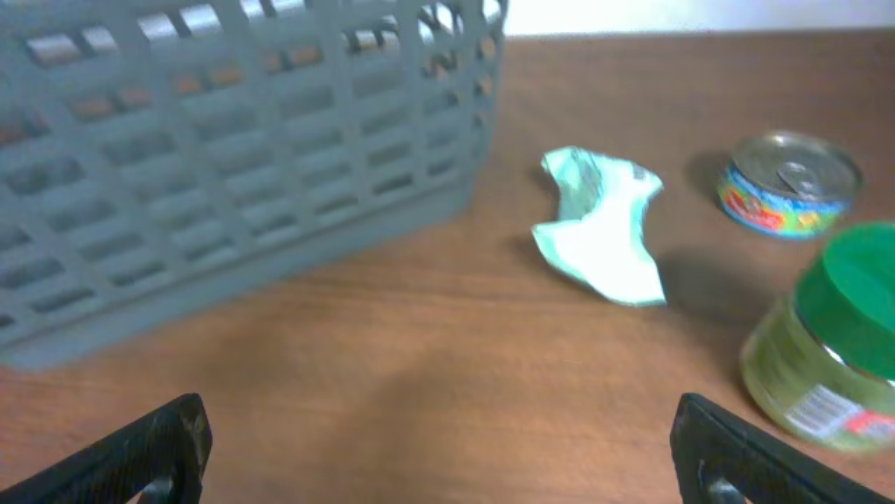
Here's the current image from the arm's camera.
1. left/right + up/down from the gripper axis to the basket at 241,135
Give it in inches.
The alignment correction needed for the basket at 241,135 in the gripper's frame is 3.7 in to the left and 1.3 in up.
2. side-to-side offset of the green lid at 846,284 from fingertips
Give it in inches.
Roughly 6.0 in to the right for the green lid at 846,284.
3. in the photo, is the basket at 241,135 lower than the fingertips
No.
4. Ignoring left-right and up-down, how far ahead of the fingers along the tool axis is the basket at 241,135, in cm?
14.1 cm in the pointing direction.
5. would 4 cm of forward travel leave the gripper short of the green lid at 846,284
yes
